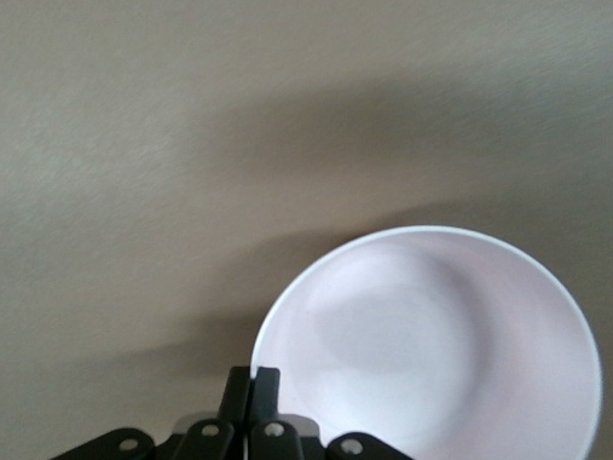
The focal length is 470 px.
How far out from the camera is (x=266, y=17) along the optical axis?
17.3 centimetres

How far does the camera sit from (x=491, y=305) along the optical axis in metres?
0.186

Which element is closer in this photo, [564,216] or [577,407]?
[577,407]

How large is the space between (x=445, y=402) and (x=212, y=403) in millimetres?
99

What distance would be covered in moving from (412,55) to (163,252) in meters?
0.123

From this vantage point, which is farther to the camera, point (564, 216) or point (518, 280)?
point (564, 216)

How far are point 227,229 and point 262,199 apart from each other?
0.061 ft

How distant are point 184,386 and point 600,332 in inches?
7.02

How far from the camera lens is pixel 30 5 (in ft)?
0.548

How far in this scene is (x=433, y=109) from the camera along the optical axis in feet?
0.600

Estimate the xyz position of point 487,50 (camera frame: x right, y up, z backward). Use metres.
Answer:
(0.068, 0.068, -0.180)

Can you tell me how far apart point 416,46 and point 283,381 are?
0.461 ft

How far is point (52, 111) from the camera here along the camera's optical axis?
174 mm

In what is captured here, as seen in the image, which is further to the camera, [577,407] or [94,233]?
[94,233]

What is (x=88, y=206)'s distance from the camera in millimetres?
181

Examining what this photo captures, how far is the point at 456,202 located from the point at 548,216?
3.8 cm

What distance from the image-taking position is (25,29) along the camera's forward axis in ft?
0.552

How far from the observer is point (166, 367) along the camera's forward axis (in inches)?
7.64

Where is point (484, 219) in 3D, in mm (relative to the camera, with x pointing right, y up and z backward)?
(71, 4, -192)

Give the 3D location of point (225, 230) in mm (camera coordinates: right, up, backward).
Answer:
(-32, 0, -186)

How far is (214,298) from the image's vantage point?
190 mm
